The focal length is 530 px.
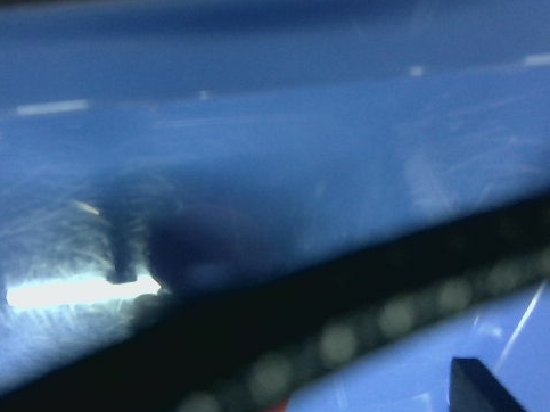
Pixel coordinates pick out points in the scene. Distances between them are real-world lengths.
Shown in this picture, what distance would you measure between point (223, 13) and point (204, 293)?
0.099 metres

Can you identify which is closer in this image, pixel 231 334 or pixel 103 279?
pixel 231 334

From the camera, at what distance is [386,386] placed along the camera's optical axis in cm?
20.6

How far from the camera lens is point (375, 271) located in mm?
92

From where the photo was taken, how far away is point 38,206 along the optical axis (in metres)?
0.114

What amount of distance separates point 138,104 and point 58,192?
29 millimetres

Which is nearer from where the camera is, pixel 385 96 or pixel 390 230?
pixel 385 96

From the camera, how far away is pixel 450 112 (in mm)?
112

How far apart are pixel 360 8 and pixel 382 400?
0.608 feet

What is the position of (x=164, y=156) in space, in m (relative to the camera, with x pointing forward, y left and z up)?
(0.109, 0.023, 0.010)

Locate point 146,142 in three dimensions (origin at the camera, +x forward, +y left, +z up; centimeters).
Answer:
(10.6, 2.6, 1.3)

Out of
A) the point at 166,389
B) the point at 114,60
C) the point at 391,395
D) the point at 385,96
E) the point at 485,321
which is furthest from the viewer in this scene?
the point at 391,395

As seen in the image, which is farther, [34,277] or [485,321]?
[485,321]

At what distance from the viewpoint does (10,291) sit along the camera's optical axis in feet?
0.437

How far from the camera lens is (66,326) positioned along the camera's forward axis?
147mm

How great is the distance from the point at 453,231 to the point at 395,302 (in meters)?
0.019

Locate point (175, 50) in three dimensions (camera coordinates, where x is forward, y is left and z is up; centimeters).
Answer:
(6.1, 1.2, 1.8)

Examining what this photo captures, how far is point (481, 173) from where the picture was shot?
127 mm

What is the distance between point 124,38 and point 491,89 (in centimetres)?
8.0

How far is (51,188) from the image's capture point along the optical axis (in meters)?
0.111

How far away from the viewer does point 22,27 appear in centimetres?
5.6

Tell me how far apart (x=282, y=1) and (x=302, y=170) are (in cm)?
6.1

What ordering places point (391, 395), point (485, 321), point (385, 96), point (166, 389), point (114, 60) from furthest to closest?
point (391, 395) > point (485, 321) > point (385, 96) > point (166, 389) > point (114, 60)
